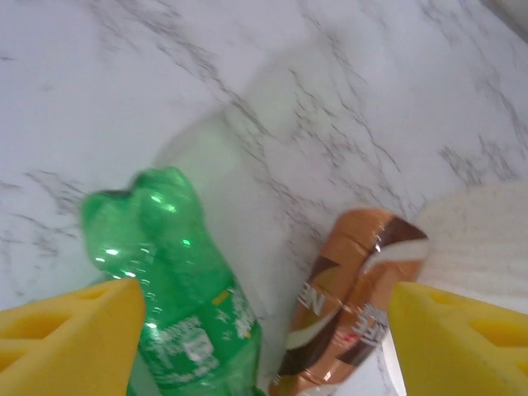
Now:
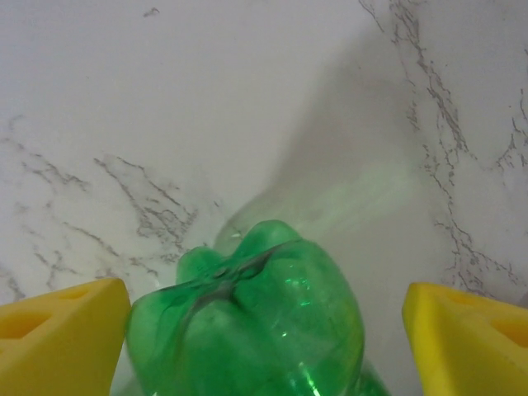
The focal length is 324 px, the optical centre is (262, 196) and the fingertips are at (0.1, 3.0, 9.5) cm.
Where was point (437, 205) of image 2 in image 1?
[256, 169]
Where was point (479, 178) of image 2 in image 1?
[282, 149]
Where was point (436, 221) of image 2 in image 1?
[258, 179]
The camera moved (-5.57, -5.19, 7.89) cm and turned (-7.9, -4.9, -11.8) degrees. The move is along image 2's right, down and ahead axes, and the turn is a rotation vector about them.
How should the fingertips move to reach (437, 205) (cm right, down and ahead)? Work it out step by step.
Same point in image 1: (256, 169)
Lens distortion: small
Without the rotation = (256, 169) rotated by (7.9, 4.9, 11.8) degrees = (294, 126)
Parallax in x = 294 − 437 = -143 px
Pixels from centre = 294 − 262 = 32 px
Depth = (focal length × move right − pixels from centre × move ahead) ÷ parallax = (324 × (-5.57) − 32 × 7.89) ÷ (-143) = (-1804.68 − 252.48) ÷ (-143) = -2057.16 ÷ (-143) = 14.4 cm
Right of the camera = (x − centre x) × depth ÷ focal length = (437 − 262) × 14.4 ÷ 324 = 7.8 cm
Down from the camera = (y − centre y) × depth ÷ focal length = (205 − 196) × 14.4 ÷ 324 = 0.4 cm
From the fingertips = (right, down, depth) − fingertips = (7.8, 0.4, 14.4) − (0.1, 3.0, 9.5) = (7.7, -2.6, 4.9) cm
Between the fingers? no
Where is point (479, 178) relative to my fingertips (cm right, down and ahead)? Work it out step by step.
Same point in image 1: (282, 149)
Lens distortion: small
Without the rotation = (282, 149) rotated by (7.9, 4.9, 11.8) degrees = (325, 110)
Parallax in x = 325 − 479 = -154 px
Pixels from centre = 325 − 262 = 63 px
Depth = (focal length × move right − pixels from centre × move ahead) ÷ parallax = (324 × (-5.57) − 63 × 7.89) ÷ (-154) = (-1804.68 − 497.07) ÷ (-154) = -2301.75 ÷ (-154) = 14.9 cm
Right of the camera = (x − centre x) × depth ÷ focal length = (479 − 262) × 14.9 ÷ 324 = 10.0 cm
Down from the camera = (y − centre y) × depth ÷ focal length = (178 − 196) × 14.9 ÷ 324 = -0.8 cm
From the fingertips = (right, down, depth) − fingertips = (10.0, -0.8, 14.9) − (0.1, 3.0, 9.5) = (9.9, -3.8, 5.4) cm
Between the fingers? no
